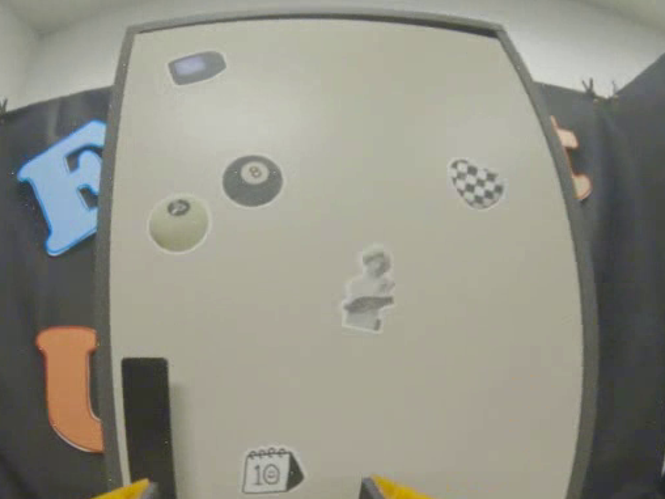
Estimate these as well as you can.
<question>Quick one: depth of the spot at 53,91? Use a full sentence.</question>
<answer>The spot at 53,91 is at a depth of 167.3 centimetres.</answer>
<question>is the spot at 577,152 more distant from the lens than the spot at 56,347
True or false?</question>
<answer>true</answer>
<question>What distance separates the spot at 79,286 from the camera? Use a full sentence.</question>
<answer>The range from the camera to the spot at 79,286 is 87.0 centimetres.</answer>
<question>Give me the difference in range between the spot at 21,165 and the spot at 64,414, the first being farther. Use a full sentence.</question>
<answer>The front-to-back separation from the spot at 64,414 back to the spot at 21,165 is 18.8 centimetres.</answer>
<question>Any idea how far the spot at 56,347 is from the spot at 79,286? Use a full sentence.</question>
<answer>The straight-line distance between the spot at 56,347 and the spot at 79,286 is 17.8 centimetres.</answer>
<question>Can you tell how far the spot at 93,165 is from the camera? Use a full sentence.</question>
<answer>The spot at 93,165 appears at a camera distance of 92.9 centimetres.</answer>
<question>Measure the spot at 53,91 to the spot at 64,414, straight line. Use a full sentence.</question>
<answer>As the crow flies, the spot at 53,91 to the spot at 64,414 is 180.5 centimetres.</answer>
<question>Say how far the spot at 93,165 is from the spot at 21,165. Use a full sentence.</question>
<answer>The 3D distance between the spot at 93,165 and the spot at 21,165 comes to 28.5 centimetres.</answer>
